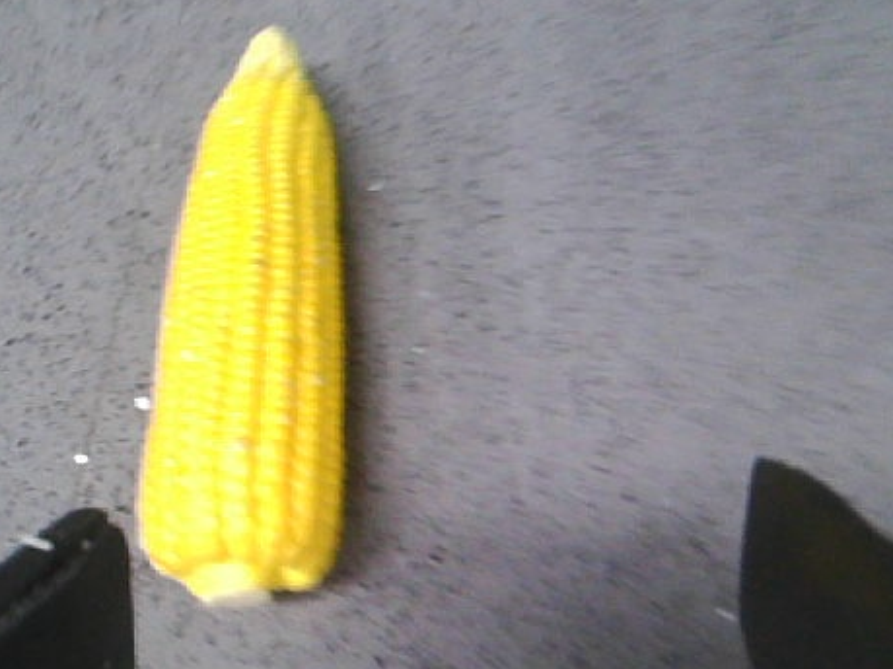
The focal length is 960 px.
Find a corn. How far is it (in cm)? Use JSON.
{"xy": [242, 477], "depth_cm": 22.3}
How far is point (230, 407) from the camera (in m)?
0.231
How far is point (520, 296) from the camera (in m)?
0.298
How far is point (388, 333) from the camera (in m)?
0.294
